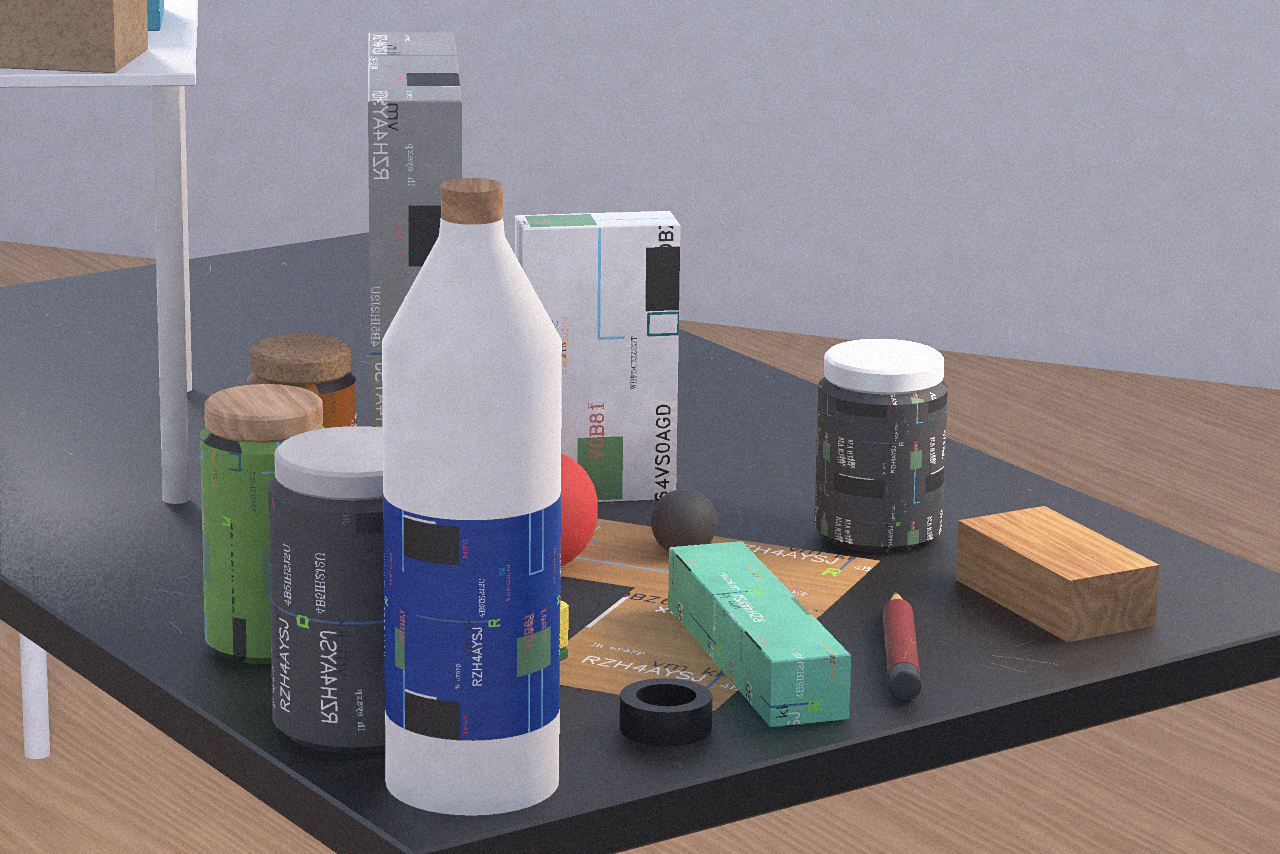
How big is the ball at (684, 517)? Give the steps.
True size ≈ 3.9 cm
Edges: (651, 524), (715, 512)
Apparent size = √((715 - 651)² + (524 - 512)²) = 65 px
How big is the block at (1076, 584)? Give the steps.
True size ≈ 13.4 cm
Edges: (958, 524), (1155, 624)
Apparent size = √((1155 - 958)² + (624 - 524)²) = 221 px
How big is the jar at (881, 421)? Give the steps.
True size ≈ 13.0 cm
Edges: (877, 552), (884, 339)
Apparent size = √((884 - 877)² + (552 - 339)²) = 213 px
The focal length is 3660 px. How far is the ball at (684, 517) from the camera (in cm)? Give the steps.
Distance from the camera = focal length · true size / apparent size = 3660 · 3.9 / 65 = 219.6 cm
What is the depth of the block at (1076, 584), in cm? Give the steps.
Distance from the camera = focal length · true size / apparent size = 3660 · 13.4 / 221 = 221.9 cm
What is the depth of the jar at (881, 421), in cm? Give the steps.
Distance from the camera = focal length · true size / apparent size = 3660 · 13.0 / 213 = 223.4 cm
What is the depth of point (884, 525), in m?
2.191
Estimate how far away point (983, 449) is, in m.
5.129
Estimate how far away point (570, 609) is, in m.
2.101
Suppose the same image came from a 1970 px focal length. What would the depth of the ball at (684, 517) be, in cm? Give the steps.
Distance from the camera = focal length · true size / apparent size = 1970 · 3.9 / 65 = 118.2 cm
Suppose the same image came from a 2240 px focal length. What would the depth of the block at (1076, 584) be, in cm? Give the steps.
Distance from the camera = focal length · true size / apparent size = 2240 · 13.4 / 221 = 135.8 cm
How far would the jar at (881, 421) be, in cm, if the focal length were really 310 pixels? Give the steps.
Distance from the camera = focal length · true size / apparent size = 310 · 13.0 / 213 = 18.9 cm
